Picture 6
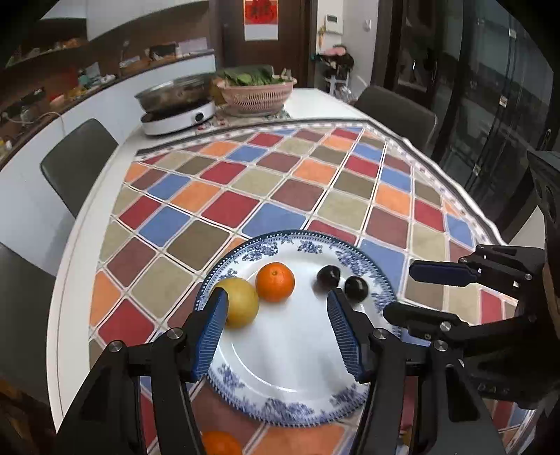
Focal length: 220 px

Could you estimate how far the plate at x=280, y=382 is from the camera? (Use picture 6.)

roughly 166 millimeters

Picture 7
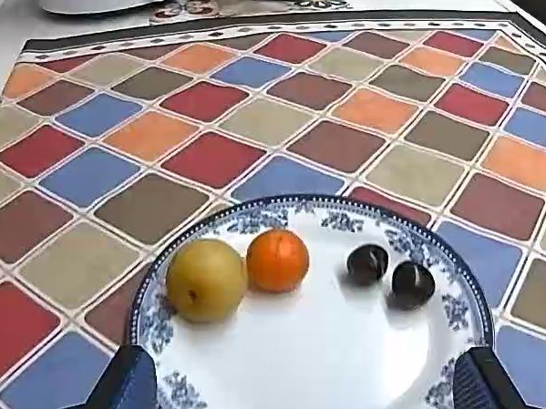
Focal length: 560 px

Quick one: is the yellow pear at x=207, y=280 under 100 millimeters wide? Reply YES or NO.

YES

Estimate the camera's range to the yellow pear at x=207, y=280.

roughly 313 millimeters

